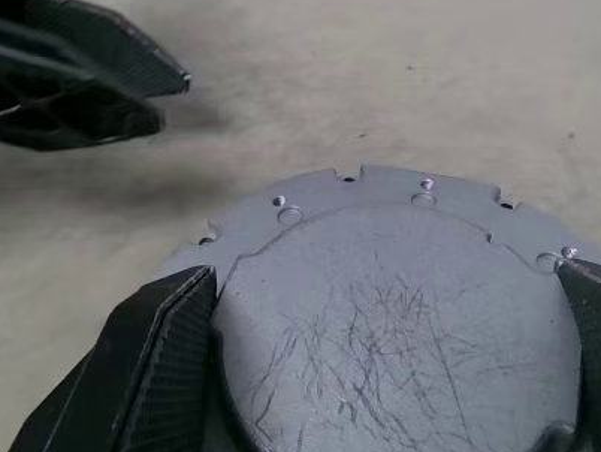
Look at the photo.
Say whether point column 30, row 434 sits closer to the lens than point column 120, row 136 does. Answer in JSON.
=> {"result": true}
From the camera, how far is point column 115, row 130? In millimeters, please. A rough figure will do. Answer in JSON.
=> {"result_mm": 140}
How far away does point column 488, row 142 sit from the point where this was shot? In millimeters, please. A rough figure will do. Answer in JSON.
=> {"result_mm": 178}
